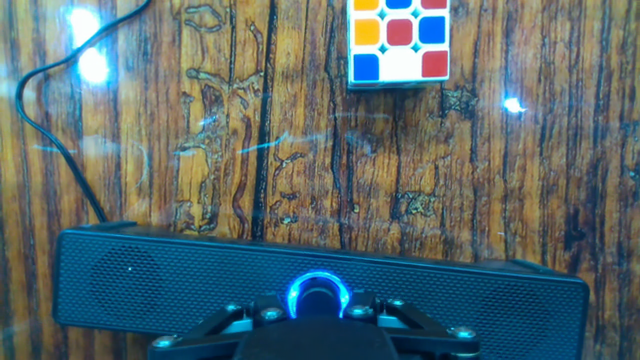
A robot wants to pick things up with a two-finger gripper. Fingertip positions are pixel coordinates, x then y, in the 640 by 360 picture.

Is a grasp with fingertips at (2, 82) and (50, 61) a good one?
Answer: No

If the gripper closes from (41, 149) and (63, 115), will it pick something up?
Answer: Yes

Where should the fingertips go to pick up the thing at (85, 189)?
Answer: [[39, 147], [74, 126]]

